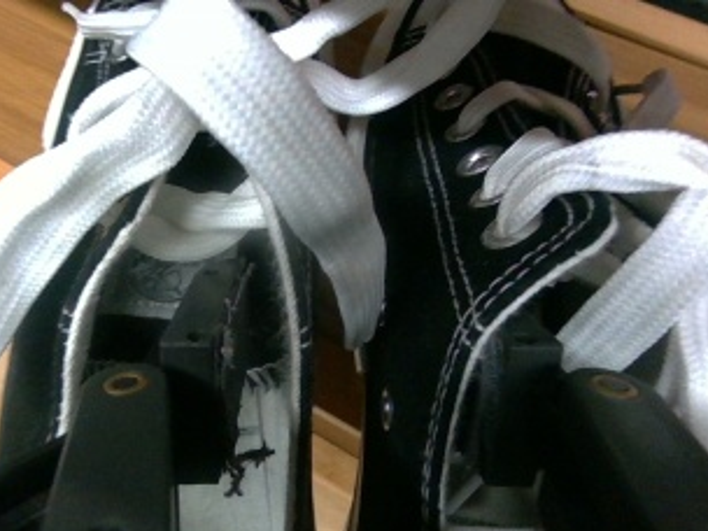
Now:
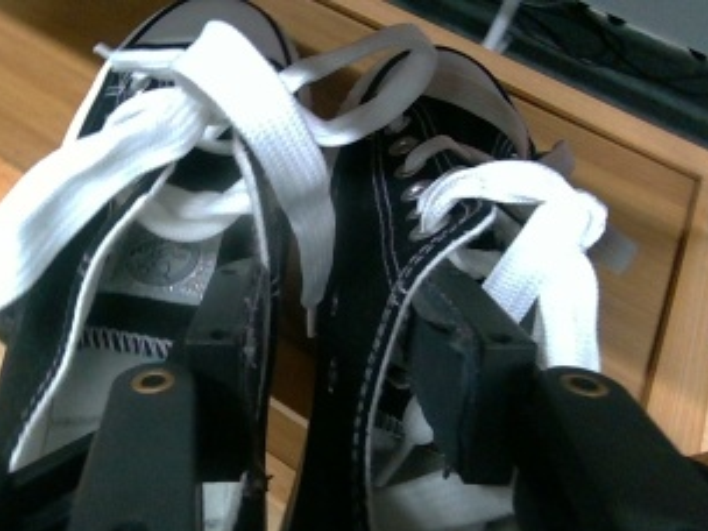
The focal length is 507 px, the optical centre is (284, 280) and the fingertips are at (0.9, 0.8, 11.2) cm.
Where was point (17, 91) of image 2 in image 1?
out of view
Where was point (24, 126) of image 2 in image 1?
[6, 107]
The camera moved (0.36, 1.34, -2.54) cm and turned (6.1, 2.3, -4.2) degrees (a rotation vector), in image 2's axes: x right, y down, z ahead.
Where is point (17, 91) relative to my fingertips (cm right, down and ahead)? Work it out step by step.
Match in image 1: out of view, so can't triangulate
Depth by eye ≈ 23.2 cm
Right of the camera = (x - centre x) * depth / focal length = (17 - 284) * 23.2 / 507 = -12.2 cm
Down from the camera = (y - centre y) * depth / focal length = (91 - 280) * 23.2 / 507 = -8.6 cm
Offset = (right, down, depth) - fingertips = (-12.2, -8.6, 23.2) - (0.9, 0.8, 11.2) = (-13.1, -9.4, 12.0) cm
Between the fingers? no
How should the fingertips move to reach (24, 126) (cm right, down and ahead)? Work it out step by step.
Match in image 1: (6, 107)
Lens distortion: small
Corrected for the turn = (6, 107) rotated by (-6.1, -2.3, 4.2) degrees = (0, 142)
Parallax in x = 0 - 24 = -24 px
Pixels from centre = 0 - 284 = -284 px
Depth = (focal length * move right - pixels from centre * move ahead) / parallax = (507 * 0.36 - (-284) * (-2.54)) / (-24) = (182.52 - 721.36) / (-24) = -538.84 / (-24) = 22.5 cm
Right of the camera = (x - centre x) * depth / focal length = (24 - 284) * 22.5 / 507 = -11.5 cm
Down from the camera = (y - centre y) * depth / focal length = (126 - 280) * 22.5 / 507 = -6.8 cm
Offset = (right, down, depth) - fingertips = (-11.5, -6.8, 22.5) - (0.9, 0.8, 11.2) = (-12.4, -7.6, 11.3) cm
Between the fingers? no
